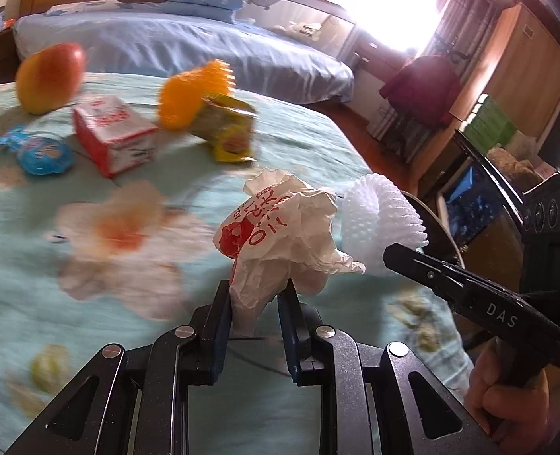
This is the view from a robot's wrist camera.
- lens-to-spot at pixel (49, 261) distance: 9.5 cm
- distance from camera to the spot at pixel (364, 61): 204.8 cm
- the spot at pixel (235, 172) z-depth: 21.1 cm
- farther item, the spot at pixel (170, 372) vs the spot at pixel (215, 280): The spot at pixel (215, 280)
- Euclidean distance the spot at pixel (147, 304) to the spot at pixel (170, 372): 7.0 cm
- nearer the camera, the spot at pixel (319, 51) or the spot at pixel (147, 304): The spot at pixel (147, 304)
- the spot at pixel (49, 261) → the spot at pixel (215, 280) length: 10.6 cm
